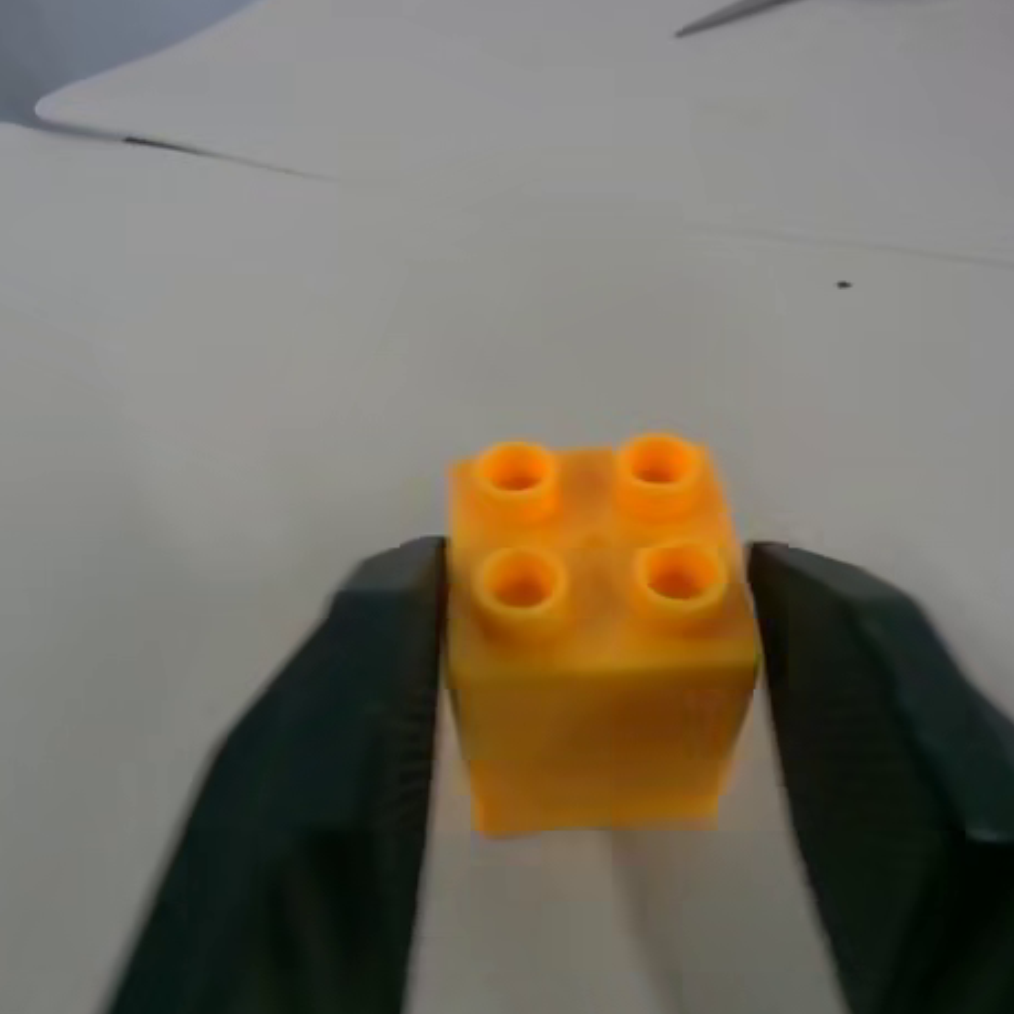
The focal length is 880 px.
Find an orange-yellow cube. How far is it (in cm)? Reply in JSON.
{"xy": [601, 632], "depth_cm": 9.0}
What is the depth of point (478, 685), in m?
0.089
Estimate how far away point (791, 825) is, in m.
0.091
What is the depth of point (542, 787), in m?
0.100
